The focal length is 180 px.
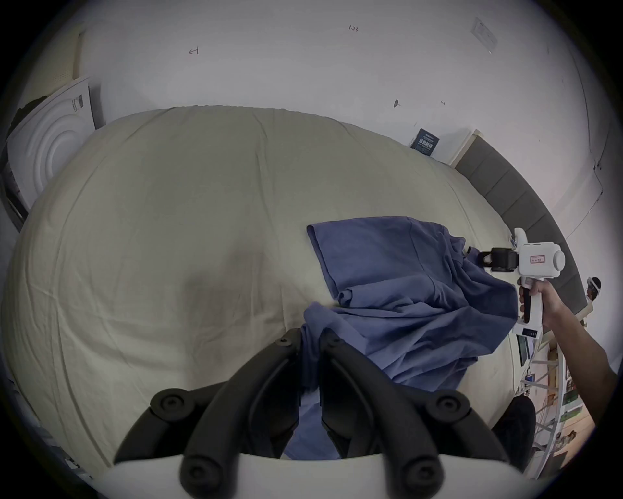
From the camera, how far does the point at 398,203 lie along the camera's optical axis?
0.383 metres

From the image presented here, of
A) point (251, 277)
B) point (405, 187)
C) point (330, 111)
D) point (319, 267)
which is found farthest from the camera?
point (330, 111)

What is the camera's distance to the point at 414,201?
1.356ft

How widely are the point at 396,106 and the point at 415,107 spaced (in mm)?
117

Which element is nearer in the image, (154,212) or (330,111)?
(154,212)

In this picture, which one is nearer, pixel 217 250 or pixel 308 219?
pixel 217 250

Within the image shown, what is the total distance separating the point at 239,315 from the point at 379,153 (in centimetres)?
63.1

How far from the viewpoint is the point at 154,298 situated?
0.153 metres

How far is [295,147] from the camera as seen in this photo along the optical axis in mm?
406

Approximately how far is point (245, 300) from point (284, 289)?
46 millimetres

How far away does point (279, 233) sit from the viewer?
0.248m

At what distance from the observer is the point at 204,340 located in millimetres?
152

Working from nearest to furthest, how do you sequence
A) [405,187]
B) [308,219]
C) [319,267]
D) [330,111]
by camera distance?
1. [319,267]
2. [308,219]
3. [405,187]
4. [330,111]

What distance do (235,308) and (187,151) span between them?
36.0cm

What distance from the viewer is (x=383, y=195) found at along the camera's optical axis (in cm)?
38.2

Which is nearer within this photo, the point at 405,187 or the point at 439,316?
the point at 439,316

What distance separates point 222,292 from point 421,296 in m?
0.261

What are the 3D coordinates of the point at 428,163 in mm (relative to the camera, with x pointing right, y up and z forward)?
(558, 416, 708)

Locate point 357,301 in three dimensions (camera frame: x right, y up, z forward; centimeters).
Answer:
(5.5, -6.1, 21.1)

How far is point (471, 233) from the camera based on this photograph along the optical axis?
44.3cm

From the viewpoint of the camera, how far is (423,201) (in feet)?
1.427

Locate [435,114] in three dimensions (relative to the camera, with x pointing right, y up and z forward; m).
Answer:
(0.696, 0.763, 0.689)

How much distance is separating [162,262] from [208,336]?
108 mm
